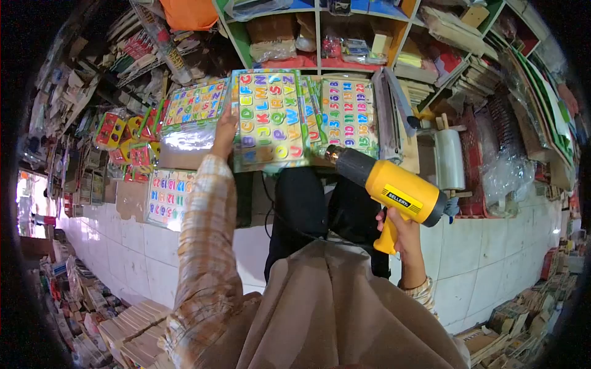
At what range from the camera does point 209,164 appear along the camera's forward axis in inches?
14.58

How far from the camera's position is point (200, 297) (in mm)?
185

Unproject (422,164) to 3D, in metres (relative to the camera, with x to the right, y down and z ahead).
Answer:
(1.174, -0.215, 1.618)

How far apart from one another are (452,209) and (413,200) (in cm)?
63.8

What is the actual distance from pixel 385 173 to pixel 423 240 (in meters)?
0.892

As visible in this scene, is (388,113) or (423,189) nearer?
(423,189)

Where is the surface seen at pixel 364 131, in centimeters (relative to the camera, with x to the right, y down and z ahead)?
(21.2, -19.5, 62.7)

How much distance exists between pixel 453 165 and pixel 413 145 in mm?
263

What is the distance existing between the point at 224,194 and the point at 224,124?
6.66 inches

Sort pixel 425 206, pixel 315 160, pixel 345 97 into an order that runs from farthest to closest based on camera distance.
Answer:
pixel 345 97, pixel 315 160, pixel 425 206

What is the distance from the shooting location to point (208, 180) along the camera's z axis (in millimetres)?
364

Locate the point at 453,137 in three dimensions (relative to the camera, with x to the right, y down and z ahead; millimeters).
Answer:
(694, -225, 659)

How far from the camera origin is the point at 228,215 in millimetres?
397

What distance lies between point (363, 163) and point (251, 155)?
11.30 inches

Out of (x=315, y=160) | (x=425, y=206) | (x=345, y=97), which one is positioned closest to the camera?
(x=425, y=206)

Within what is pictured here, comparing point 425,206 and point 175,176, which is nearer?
point 425,206

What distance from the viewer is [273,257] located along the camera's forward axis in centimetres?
53.4

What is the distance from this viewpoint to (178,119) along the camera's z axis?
1.996 ft

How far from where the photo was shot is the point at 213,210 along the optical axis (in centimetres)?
35.6

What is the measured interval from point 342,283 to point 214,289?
23.0 centimetres

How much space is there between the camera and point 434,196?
0.839 ft

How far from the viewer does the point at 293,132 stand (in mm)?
502
